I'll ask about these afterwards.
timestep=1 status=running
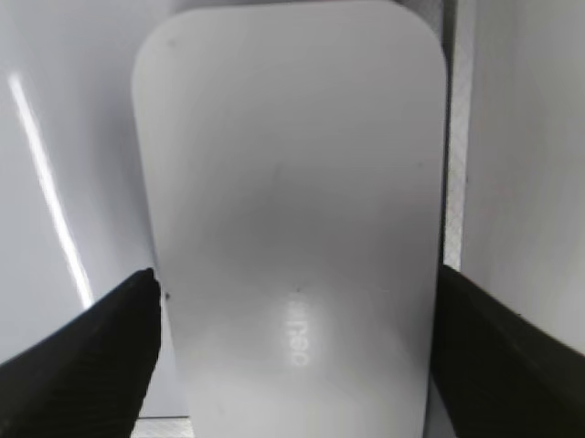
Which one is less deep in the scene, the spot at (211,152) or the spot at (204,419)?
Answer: spot at (211,152)
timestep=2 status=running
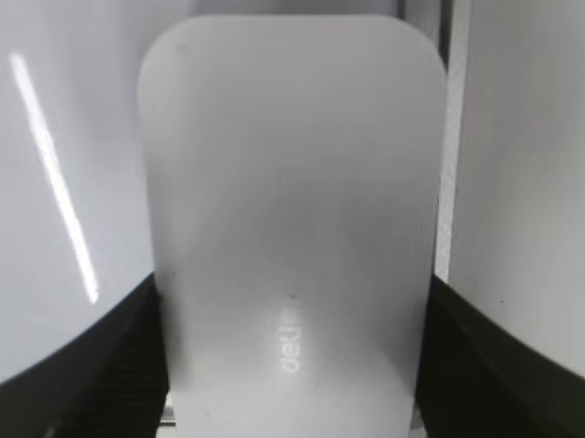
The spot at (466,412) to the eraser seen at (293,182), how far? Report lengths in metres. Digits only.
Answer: 0.052
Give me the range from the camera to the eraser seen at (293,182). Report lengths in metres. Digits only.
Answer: 0.091
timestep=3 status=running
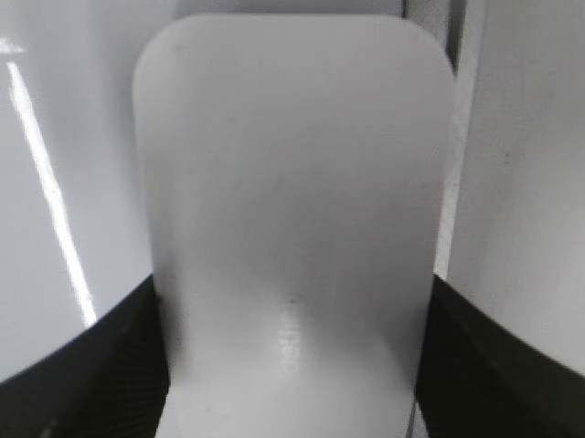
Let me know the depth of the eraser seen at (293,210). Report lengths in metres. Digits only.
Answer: 0.092
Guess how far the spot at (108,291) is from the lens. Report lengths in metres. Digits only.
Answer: 0.146
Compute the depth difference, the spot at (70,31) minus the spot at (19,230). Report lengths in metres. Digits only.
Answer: -0.026
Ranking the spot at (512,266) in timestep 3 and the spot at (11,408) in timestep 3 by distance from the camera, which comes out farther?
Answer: spot at (512,266) in timestep 3
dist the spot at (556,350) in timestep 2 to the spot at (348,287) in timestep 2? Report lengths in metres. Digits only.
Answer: 0.126
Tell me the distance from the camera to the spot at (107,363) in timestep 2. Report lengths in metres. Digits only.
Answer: 0.076
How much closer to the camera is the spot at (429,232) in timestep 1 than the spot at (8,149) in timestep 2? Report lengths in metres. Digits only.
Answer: 0.054
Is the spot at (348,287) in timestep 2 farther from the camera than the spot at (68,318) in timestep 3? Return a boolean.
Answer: false
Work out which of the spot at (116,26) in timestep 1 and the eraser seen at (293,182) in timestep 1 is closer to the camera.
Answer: eraser seen at (293,182) in timestep 1
